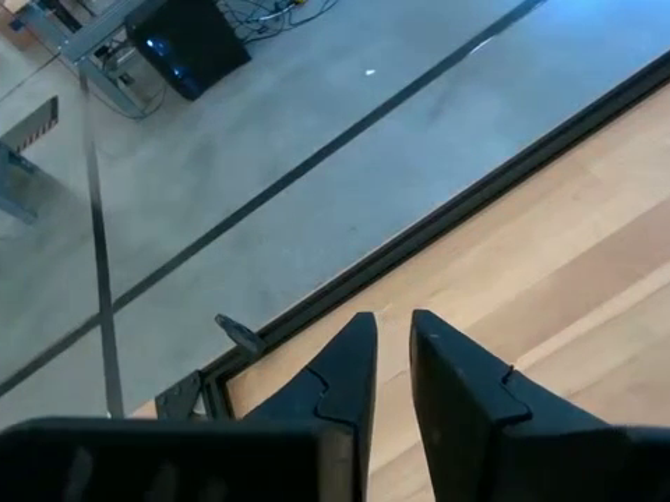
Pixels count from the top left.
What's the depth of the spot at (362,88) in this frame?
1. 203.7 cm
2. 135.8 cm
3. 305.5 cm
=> 1
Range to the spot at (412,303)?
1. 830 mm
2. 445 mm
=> 2
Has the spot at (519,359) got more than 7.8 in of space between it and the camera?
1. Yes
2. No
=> 1
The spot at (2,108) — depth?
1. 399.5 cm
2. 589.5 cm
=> 1
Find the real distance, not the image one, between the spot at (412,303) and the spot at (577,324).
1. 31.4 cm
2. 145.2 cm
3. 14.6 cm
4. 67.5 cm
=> 3
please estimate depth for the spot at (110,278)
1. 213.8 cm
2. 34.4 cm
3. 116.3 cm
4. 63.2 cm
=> 1
